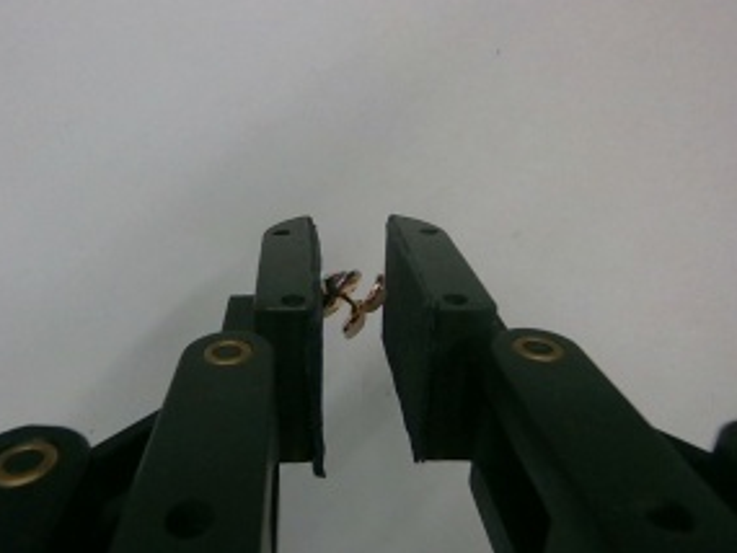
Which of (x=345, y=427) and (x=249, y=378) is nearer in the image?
(x=249, y=378)

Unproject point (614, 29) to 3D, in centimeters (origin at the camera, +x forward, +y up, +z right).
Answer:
(17.4, 7.3, 7.2)

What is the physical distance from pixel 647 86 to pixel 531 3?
0.137 feet

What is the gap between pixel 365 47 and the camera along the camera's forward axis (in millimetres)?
167

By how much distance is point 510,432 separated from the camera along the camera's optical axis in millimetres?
71

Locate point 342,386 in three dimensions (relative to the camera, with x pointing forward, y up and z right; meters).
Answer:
(0.139, -0.027, -0.007)

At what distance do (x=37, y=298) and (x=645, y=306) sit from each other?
0.16 m

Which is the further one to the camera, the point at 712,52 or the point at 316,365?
the point at 712,52

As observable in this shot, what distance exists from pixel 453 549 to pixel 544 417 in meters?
0.08

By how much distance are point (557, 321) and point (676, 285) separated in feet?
0.11

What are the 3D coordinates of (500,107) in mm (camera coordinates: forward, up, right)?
(164, 48, 37)

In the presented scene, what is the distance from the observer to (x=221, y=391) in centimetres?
6.7

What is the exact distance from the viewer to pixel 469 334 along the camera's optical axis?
8.3 centimetres

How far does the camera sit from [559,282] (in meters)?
0.15

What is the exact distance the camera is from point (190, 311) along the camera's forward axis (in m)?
0.14

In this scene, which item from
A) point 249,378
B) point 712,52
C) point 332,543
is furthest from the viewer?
point 712,52

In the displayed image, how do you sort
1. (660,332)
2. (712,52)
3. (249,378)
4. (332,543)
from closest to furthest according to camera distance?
1. (249,378)
2. (332,543)
3. (660,332)
4. (712,52)

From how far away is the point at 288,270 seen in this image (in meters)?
0.09

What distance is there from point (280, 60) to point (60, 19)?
0.227 feet

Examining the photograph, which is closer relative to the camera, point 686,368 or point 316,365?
point 316,365

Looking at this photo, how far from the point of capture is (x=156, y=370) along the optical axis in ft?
0.45

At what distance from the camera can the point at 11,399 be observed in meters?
0.13
